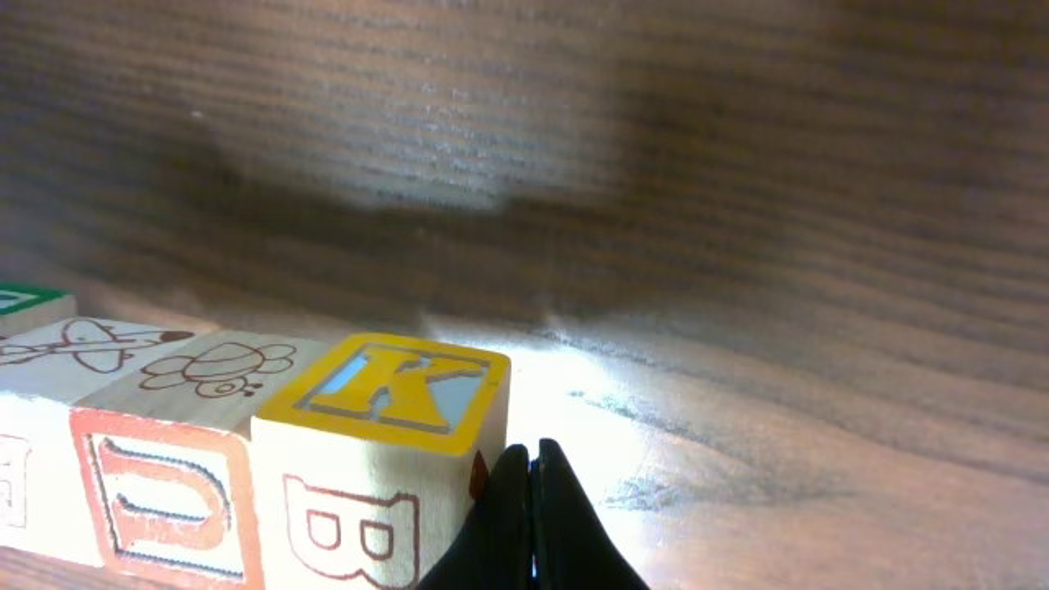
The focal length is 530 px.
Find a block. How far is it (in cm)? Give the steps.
Location: (381, 431)
Edge pixels: (253, 462), (484, 462)
Size in pixels = 484 - 253 = 231 px
Actual size ≈ 3.4 cm
Depth = focal length * actual size / size in pixels = 530 * 3.4 / 231 = 7.8 cm
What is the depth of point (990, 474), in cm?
11.5
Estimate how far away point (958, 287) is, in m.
0.106
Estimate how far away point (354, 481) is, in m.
0.073
